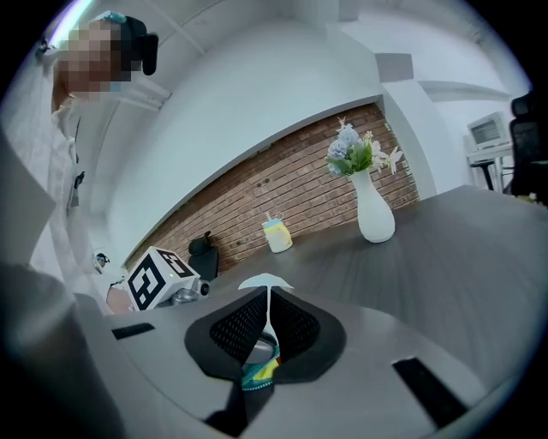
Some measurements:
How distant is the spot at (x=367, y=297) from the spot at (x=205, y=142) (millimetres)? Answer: About 1291 mm apart.
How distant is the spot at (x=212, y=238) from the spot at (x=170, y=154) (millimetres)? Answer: About 966 mm apart.
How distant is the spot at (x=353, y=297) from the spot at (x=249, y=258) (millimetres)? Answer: About 678 mm apart.
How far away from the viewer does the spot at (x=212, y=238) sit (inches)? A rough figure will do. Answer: It's about 47 in away.
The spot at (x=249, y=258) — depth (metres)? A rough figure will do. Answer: 0.80 m or so.
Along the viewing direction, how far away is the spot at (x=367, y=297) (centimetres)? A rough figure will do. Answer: The spot at (x=367, y=297) sits about 17 cm away.
